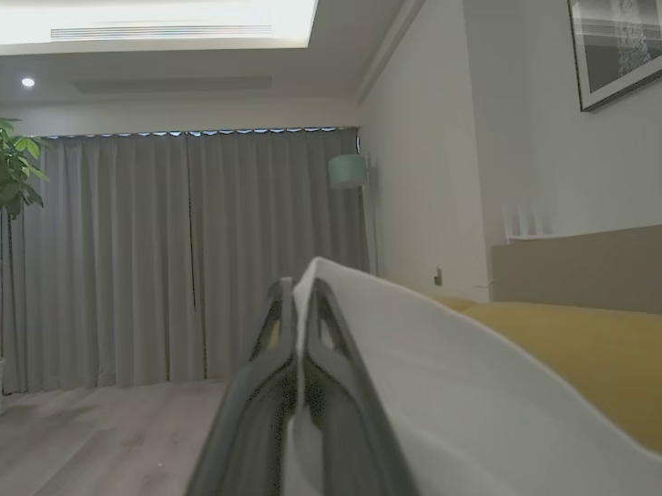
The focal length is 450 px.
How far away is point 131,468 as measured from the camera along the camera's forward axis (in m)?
1.864

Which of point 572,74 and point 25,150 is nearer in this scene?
point 572,74

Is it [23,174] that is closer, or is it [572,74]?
[572,74]

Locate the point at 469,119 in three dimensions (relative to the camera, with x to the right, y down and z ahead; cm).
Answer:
(61.4, -57.3, 203.9)

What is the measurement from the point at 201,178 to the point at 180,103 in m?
0.671

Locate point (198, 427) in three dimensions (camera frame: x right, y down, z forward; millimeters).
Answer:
(-724, 988, 2377)

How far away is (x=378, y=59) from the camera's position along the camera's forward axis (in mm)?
3228

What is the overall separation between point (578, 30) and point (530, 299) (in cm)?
101.5

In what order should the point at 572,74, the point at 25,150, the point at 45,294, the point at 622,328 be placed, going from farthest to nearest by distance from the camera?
the point at 45,294 > the point at 25,150 > the point at 572,74 > the point at 622,328

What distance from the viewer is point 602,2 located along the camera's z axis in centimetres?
157.5

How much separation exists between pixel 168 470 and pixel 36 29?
112.48 inches

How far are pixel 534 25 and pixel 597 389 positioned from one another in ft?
5.488

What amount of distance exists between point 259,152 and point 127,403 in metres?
2.209

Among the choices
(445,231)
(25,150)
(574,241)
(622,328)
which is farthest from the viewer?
(25,150)

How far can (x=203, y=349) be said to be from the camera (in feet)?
11.701

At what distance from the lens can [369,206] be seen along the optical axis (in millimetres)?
3792

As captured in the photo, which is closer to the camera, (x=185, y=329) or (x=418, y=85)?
(x=418, y=85)

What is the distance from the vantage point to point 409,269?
292.0cm

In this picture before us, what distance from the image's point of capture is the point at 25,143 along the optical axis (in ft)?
9.405

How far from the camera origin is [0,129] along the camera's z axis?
2776mm

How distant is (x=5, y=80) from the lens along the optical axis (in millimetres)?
3113

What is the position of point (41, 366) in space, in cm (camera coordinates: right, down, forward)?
(-229.5, 94.2, 332.2)

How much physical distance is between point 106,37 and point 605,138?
288.4cm
